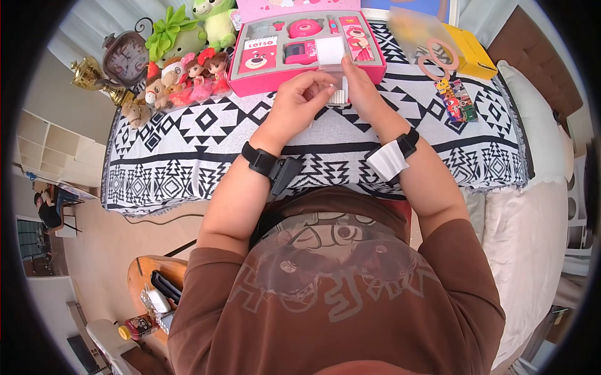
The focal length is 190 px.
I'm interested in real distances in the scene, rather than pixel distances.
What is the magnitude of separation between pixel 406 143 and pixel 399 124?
3.3 cm

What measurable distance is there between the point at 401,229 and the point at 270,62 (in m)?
0.475

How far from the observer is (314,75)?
0.794 ft

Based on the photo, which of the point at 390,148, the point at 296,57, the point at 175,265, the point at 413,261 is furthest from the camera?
the point at 175,265

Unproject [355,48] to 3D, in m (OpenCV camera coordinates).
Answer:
(0.100, -0.288, 0.312)

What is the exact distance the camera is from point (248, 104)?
38.0 cm

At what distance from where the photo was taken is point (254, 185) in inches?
11.46

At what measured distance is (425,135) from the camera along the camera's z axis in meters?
0.337

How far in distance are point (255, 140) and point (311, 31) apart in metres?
0.300

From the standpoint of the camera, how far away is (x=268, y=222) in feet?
1.306

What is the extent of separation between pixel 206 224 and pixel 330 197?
0.265 meters

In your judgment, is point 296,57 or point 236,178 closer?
point 236,178

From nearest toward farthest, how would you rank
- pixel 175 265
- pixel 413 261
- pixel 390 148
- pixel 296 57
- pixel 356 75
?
pixel 413 261 → pixel 356 75 → pixel 390 148 → pixel 296 57 → pixel 175 265

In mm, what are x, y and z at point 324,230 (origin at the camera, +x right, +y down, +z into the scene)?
(30, 74, 324)

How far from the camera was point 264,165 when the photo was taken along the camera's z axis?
0.967 feet

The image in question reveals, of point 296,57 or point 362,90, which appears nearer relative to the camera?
point 362,90

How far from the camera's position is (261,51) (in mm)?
340

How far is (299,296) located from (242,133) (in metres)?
0.320

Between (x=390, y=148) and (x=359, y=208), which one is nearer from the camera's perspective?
(x=390, y=148)

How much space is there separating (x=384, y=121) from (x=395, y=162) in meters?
0.069

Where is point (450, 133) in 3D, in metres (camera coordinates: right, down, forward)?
(0.323, -0.121, 0.331)

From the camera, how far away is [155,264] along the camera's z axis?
372 millimetres

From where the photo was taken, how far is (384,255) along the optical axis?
0.799ft
